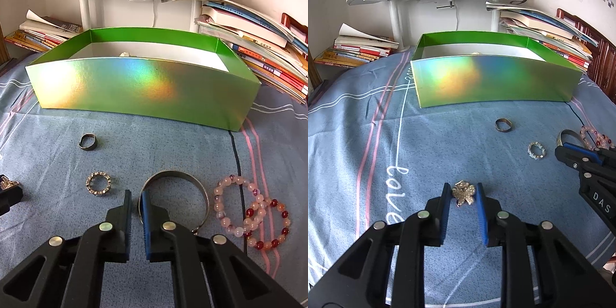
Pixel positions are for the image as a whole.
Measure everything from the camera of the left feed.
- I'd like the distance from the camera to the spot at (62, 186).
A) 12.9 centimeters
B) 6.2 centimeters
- A)
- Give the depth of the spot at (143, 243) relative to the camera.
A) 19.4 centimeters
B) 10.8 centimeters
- B)
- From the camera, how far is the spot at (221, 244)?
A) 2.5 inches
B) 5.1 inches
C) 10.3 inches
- A)
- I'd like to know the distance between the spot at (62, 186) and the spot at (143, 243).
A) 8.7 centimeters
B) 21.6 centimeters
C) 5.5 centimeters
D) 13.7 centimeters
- A)
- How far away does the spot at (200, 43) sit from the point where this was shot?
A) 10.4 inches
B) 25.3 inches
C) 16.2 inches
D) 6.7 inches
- A)
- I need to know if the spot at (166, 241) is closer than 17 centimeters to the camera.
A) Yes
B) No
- A)
